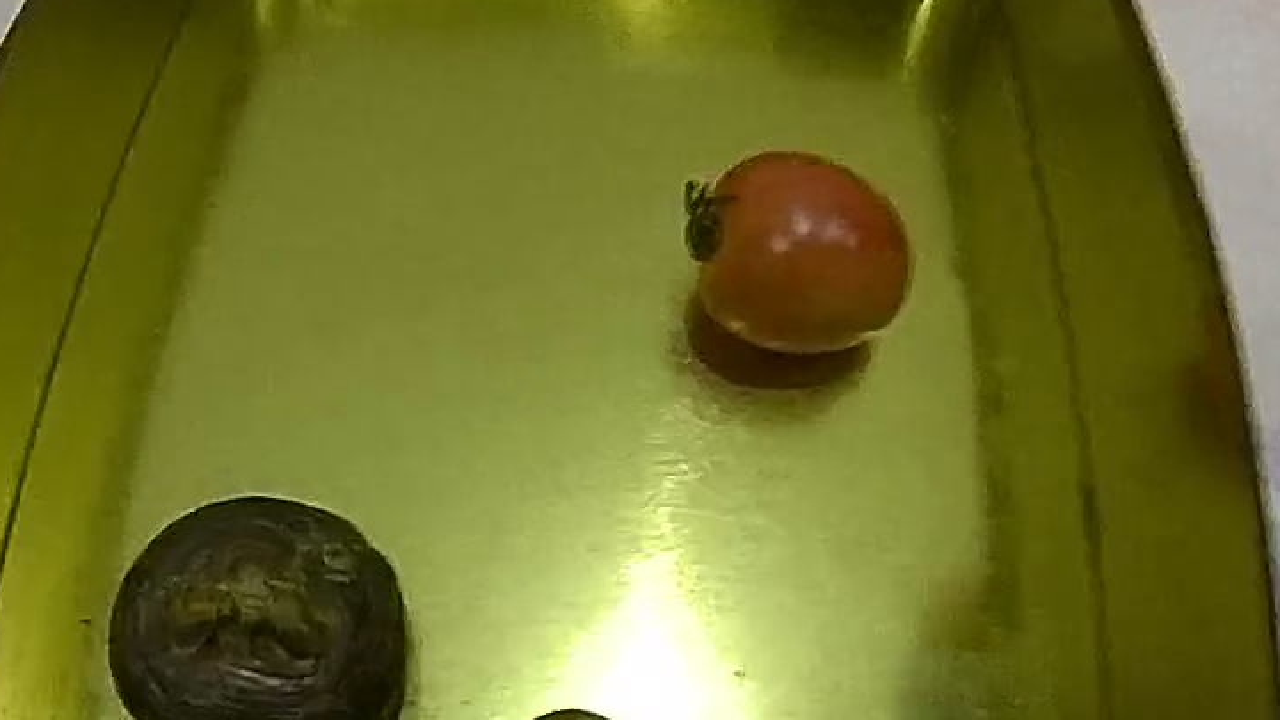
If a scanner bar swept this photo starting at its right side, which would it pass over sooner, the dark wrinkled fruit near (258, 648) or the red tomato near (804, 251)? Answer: The red tomato
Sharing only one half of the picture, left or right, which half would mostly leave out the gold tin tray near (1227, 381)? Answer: Left
